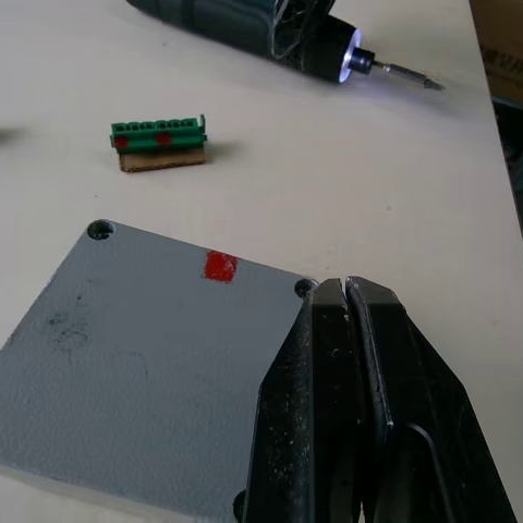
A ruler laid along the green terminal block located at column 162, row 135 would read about 4.6 cm.
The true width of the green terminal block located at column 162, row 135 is 1.6 cm.
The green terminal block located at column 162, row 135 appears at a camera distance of 21.9 cm.
